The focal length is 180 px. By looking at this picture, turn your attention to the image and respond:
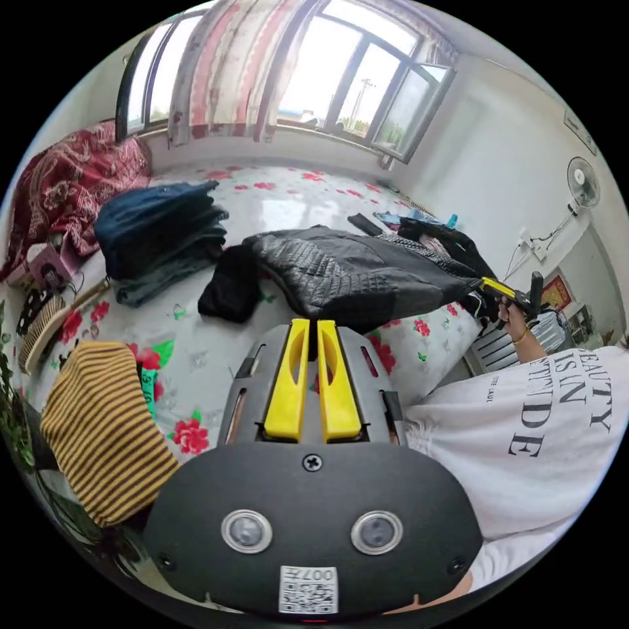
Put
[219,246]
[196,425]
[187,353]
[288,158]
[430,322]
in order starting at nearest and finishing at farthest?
[196,425]
[187,353]
[219,246]
[430,322]
[288,158]

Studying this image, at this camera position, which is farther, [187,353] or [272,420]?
[187,353]

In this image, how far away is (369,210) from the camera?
114.3cm

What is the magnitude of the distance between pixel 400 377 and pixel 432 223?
95.8 cm

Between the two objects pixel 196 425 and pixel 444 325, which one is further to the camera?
pixel 444 325

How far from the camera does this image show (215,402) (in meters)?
0.324

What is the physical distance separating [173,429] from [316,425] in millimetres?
298

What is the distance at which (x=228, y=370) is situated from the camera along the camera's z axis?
0.370 metres

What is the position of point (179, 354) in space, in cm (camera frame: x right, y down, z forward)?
(-31.2, 8.1, 34.9)

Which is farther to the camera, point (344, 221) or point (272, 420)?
point (344, 221)

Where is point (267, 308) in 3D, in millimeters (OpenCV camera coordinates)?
(-127, -28, 473)

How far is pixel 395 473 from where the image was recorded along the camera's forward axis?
42 millimetres

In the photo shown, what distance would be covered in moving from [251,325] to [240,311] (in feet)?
0.148

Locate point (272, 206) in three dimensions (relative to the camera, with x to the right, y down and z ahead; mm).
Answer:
(-225, -579, 827)

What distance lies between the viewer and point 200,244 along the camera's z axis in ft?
1.512

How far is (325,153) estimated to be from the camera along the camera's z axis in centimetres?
141.1

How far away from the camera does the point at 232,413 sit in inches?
2.51

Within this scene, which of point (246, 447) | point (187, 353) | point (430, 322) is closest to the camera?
point (246, 447)

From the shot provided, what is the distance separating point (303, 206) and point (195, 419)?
40.78 inches

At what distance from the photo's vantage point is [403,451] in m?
0.048

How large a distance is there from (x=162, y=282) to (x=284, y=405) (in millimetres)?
562

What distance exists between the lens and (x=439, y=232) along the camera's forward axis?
851 millimetres

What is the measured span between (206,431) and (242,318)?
0.273 meters
